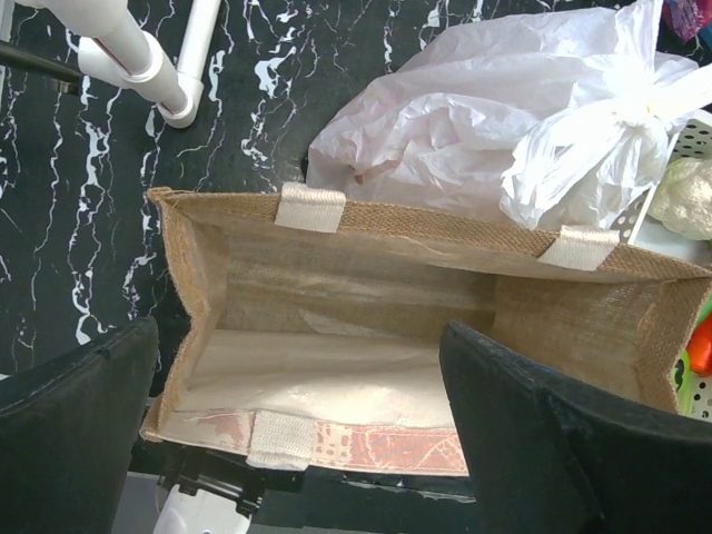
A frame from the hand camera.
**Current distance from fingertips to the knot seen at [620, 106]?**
254 millimeters

